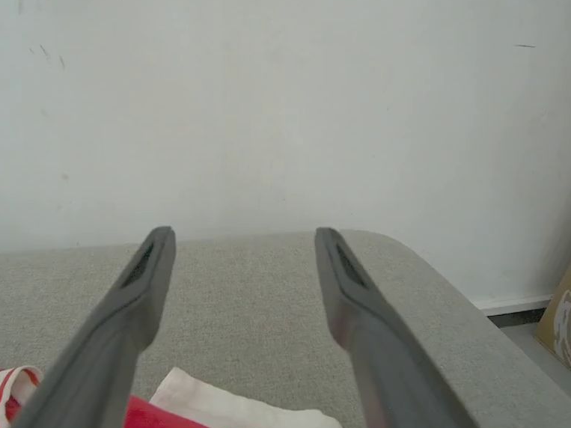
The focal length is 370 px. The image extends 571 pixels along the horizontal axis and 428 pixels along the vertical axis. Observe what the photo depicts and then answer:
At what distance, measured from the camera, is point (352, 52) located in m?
0.492

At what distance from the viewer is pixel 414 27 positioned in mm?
495

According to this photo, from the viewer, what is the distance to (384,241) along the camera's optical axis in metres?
0.489

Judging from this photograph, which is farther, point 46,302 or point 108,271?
point 108,271

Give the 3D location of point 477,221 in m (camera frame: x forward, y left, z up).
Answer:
(0.690, -0.335, -0.013)

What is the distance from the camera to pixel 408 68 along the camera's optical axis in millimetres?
522

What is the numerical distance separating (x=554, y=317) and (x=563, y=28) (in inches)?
20.59

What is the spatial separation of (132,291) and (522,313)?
930mm

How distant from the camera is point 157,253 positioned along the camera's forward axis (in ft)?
0.307

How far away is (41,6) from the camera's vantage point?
14.93 inches

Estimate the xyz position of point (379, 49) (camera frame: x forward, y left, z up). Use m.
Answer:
(0.499, -0.125, 0.221)

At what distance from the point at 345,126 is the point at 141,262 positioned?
0.488 metres

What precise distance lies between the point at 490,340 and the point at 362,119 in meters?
0.324

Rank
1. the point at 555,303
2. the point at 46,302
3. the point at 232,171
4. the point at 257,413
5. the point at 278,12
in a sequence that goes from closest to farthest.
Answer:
1. the point at 257,413
2. the point at 46,302
3. the point at 278,12
4. the point at 232,171
5. the point at 555,303

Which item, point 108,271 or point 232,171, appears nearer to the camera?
point 108,271

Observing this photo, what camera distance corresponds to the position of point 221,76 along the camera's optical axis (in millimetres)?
467

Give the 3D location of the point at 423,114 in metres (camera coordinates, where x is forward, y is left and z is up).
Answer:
(0.564, -0.203, 0.148)

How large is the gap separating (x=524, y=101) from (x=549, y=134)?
0.087 meters

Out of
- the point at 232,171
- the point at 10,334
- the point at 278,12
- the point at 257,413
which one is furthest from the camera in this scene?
the point at 232,171

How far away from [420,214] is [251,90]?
1.180 feet

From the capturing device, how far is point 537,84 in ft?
1.911

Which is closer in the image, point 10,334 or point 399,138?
point 10,334

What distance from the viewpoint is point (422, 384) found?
65mm
